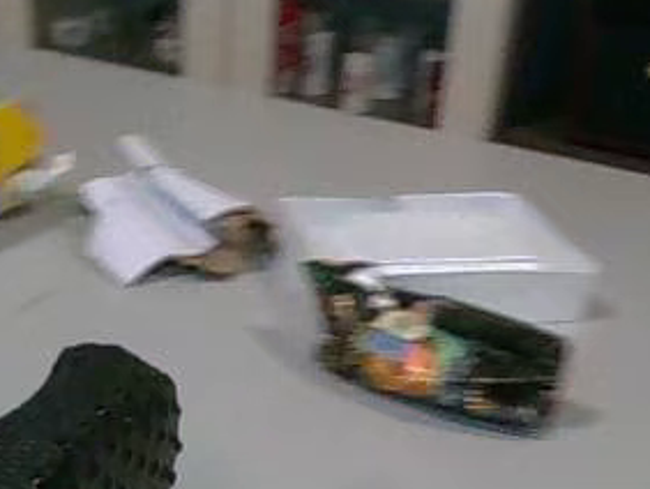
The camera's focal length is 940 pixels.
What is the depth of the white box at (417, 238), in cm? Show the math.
Physical span: about 16.3 cm
Endpoints: (280, 212), (597, 273)
Span in pixels = sqrt((597 - 280)^2 + (273 - 212)^2) = 323 px
Depth = focal length * physical span / span in pixels = 940 * 16.3 / 323 = 47.4 cm
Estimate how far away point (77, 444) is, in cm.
7.5
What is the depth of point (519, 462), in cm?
35.9
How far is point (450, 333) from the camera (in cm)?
38.2
